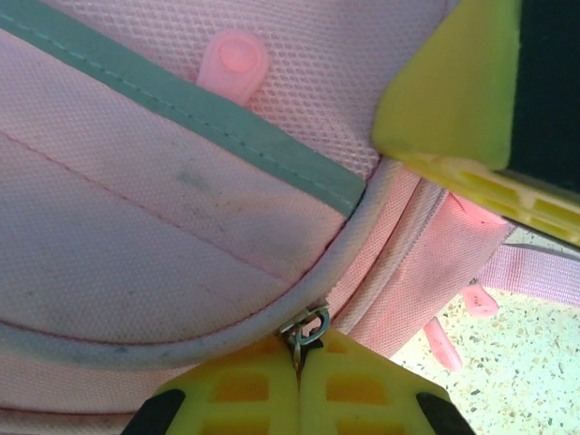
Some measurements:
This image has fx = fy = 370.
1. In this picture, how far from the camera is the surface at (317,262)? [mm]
It's 86 mm away.
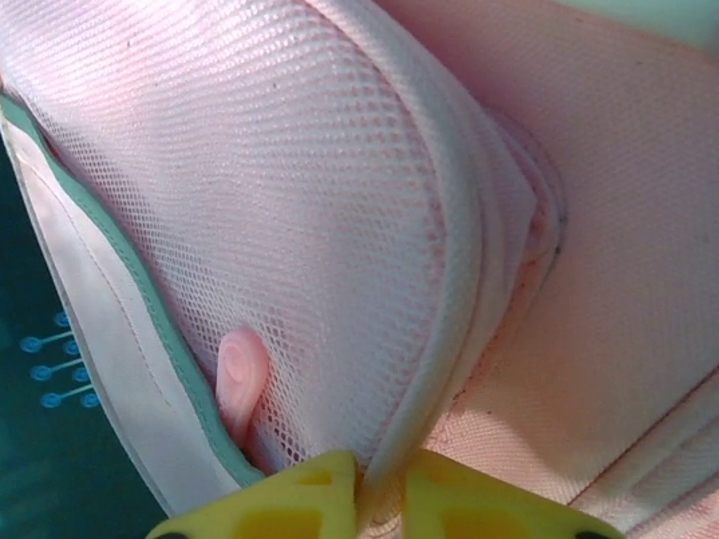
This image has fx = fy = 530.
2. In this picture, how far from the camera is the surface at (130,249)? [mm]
It's 141 mm away.
